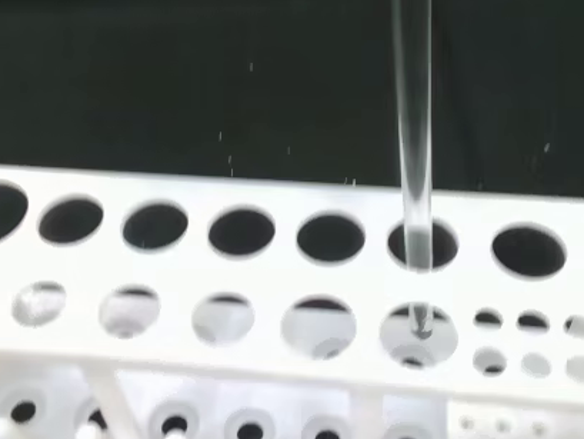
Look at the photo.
**Point to the rod.**
(411, 77)

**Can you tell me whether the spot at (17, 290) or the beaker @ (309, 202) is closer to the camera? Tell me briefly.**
This photo doesn't show any beaker.

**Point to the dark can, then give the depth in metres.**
I don't see the dark can anywhere in the frame.

